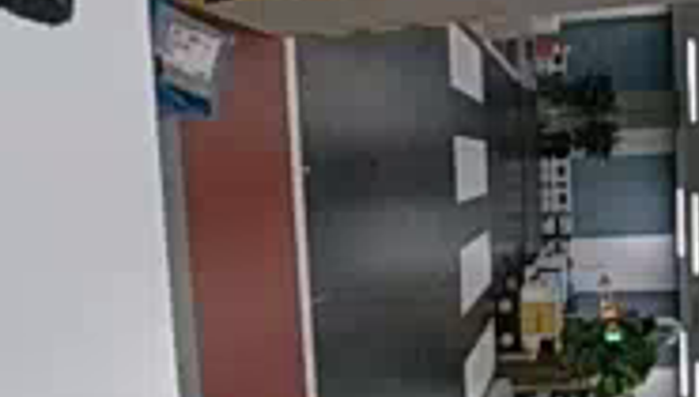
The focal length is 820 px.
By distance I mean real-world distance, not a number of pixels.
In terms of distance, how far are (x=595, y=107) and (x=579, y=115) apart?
0.24 metres

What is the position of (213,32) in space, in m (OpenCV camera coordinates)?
(-0.342, -0.422, 2.135)

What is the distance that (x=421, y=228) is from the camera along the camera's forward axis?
544.6 centimetres

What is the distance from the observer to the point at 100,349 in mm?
473

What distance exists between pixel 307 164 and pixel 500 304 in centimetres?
595.6

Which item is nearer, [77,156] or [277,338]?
[77,156]

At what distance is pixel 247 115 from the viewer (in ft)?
9.44

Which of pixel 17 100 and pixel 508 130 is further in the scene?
pixel 508 130

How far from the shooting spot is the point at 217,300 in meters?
2.63

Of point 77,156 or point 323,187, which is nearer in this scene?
point 77,156

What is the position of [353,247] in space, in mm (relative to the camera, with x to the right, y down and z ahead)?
(24, 239, 3946)

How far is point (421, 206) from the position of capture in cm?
547.9

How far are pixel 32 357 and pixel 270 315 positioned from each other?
2.62 metres

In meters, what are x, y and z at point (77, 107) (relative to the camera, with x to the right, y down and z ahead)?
(-0.149, -0.049, 0.463)

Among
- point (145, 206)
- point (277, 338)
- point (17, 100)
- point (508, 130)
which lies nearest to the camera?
point (17, 100)

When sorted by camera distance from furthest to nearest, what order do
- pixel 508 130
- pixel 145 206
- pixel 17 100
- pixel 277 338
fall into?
pixel 508 130
pixel 277 338
pixel 145 206
pixel 17 100

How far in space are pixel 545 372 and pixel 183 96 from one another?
725.5 centimetres

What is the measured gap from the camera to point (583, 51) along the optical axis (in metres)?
11.87

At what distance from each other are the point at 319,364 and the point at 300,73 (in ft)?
3.98

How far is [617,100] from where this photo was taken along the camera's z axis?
38.634ft

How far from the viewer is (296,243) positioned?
326.1 cm

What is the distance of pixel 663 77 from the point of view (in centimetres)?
1160.3

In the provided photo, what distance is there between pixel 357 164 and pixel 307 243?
0.82 meters
